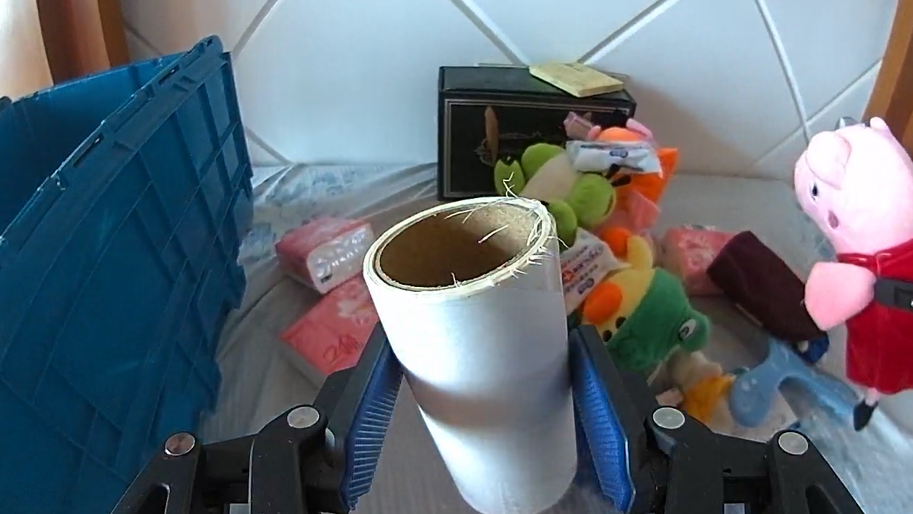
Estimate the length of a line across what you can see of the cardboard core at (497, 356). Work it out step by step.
Real size ≈ 4.2 cm
Edges: (409, 386), (568, 333)
Size in the image = sqrt((568 - 409)^2 + (386 - 333)^2) = 168 px
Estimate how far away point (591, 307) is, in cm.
42.2
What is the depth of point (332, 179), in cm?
71.3
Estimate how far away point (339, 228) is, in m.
0.480
